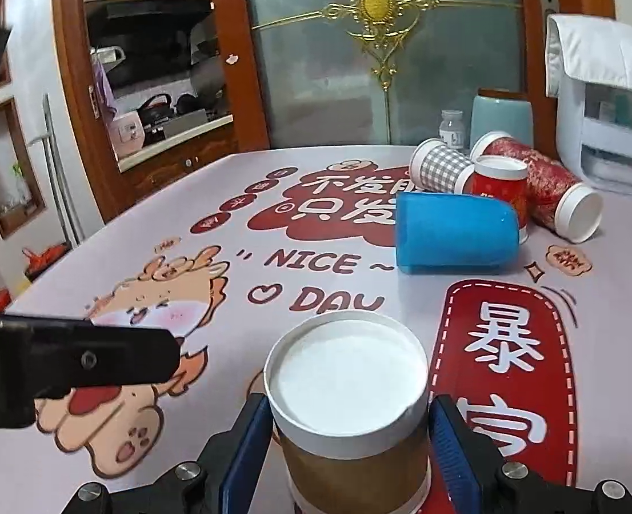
Input: How much farther off is the point at x=434, y=72 than the point at x=396, y=410? Give it in inches. Roughly is fine.
Output: 22
Input: The point at x=468, y=386 is how far from the point at x=434, y=72? Give it in inches. Roughly is fine.
Output: 27
Input: Work out how far the point at x=631, y=324 is from the camera's viewpoint. Give it in inches. Roughly is fine.
Output: 8
Input: What's the z-distance of the point at x=468, y=386 from the camera? Give it in inches. Roughly is fine.
Output: 7
Input: Which is further off, the point at x=336, y=471 or the point at x=180, y=138?
Output: point at x=180, y=138
